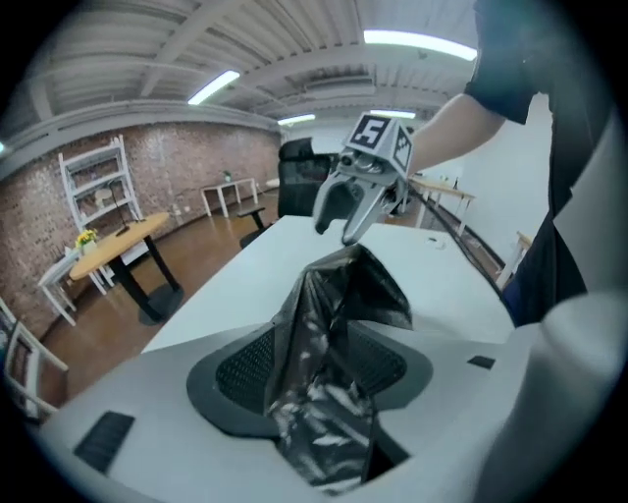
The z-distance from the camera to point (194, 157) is 2.67 m.
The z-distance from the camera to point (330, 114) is 4.27 m.
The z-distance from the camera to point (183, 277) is 1.43 m.
